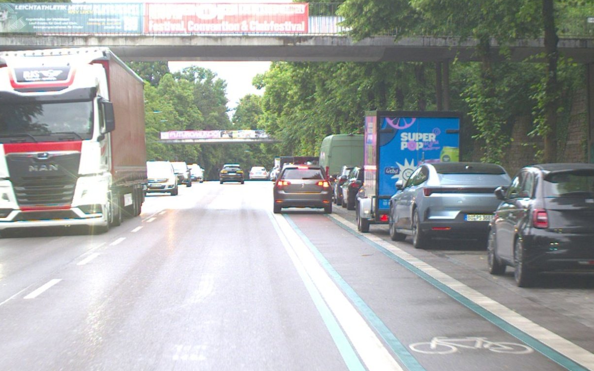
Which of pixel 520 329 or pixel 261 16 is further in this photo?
pixel 261 16

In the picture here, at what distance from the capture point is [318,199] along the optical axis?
49.1m

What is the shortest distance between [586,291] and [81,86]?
1788cm

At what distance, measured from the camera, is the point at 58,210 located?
35670 millimetres

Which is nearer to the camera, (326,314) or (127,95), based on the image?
(326,314)

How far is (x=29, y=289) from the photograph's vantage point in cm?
1980

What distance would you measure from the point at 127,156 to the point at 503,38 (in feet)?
40.4

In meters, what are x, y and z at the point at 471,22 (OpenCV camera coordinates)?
(4.73, -4.40, 45.82)

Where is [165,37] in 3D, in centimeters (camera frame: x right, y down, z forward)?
(-402, -451, 5144)

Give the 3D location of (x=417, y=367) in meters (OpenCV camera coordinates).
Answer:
(0.90, 1.36, 12.68)

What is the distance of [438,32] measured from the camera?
45772mm

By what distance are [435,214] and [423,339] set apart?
48.9ft

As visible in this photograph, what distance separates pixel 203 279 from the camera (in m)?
21.4

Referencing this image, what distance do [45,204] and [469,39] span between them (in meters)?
19.7

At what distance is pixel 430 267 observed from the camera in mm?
24754

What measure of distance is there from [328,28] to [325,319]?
133 feet

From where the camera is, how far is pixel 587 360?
13312mm

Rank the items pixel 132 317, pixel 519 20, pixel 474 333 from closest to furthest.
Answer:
pixel 474 333
pixel 132 317
pixel 519 20

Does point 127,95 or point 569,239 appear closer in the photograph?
point 569,239

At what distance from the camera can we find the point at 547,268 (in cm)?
2045

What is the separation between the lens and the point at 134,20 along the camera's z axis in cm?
5142

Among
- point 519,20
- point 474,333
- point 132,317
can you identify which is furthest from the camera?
point 519,20

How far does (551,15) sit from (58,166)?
1505 centimetres
